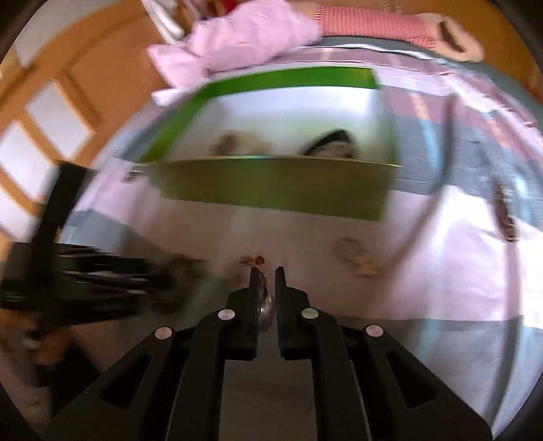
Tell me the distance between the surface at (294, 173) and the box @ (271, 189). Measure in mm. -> 33 millimetres
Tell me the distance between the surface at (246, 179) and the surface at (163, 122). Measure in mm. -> 370 millimetres
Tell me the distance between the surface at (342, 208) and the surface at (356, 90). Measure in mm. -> 199 millimetres
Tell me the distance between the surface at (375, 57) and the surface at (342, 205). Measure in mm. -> 543 millimetres
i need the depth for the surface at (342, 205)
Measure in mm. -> 170 millimetres
